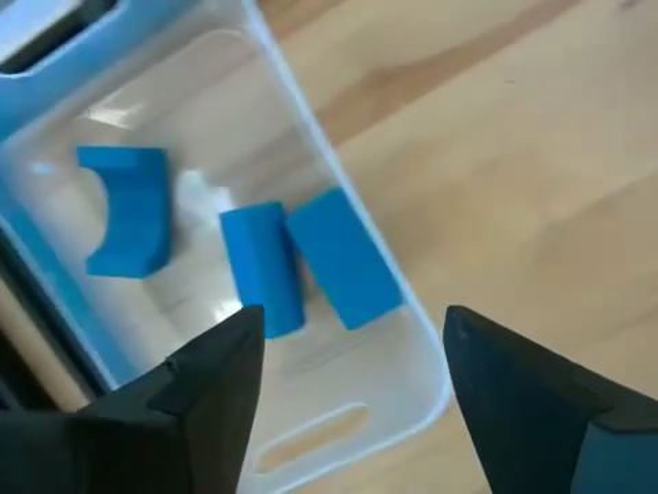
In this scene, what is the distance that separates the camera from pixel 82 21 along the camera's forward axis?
0.173 meters

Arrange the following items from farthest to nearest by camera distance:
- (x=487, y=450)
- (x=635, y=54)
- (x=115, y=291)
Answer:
(x=115, y=291)
(x=635, y=54)
(x=487, y=450)

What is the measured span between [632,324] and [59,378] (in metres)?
0.321

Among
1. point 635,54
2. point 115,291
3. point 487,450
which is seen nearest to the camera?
point 487,450

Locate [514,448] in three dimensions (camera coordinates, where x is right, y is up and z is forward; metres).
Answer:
(0.032, -0.035, 0.077)

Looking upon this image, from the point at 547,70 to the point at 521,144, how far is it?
0.117 ft

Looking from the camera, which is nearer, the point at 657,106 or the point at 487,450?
the point at 487,450

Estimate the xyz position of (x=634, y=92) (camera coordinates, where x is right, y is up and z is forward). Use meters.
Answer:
(0.145, 0.073, 0.212)

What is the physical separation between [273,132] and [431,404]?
170 millimetres

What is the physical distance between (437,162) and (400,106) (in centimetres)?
3.3

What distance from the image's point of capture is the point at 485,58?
0.699 ft

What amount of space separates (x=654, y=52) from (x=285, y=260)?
0.649 ft

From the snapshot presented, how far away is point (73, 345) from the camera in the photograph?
0.766ft

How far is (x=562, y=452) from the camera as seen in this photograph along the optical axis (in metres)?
0.064

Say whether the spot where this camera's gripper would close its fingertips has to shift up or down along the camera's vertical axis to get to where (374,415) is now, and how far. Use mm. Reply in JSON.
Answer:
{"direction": "down", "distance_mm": 75}

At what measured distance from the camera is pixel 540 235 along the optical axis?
0.746 ft

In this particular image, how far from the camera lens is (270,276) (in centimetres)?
20.8

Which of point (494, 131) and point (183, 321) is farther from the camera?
point (183, 321)

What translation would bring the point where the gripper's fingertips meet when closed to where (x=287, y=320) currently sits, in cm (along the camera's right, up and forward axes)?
(-2.8, -1.5, 10.1)

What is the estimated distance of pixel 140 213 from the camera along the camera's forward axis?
0.218m

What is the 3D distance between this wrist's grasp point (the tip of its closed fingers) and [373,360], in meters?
0.143

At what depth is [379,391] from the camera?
0.816 feet

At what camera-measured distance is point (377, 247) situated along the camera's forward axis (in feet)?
0.659

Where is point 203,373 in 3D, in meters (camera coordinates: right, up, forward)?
(-0.020, -0.020, 0.069)

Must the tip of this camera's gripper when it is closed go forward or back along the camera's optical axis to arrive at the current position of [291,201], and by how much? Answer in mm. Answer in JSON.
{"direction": "forward", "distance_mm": 121}

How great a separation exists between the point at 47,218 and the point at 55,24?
0.112 metres
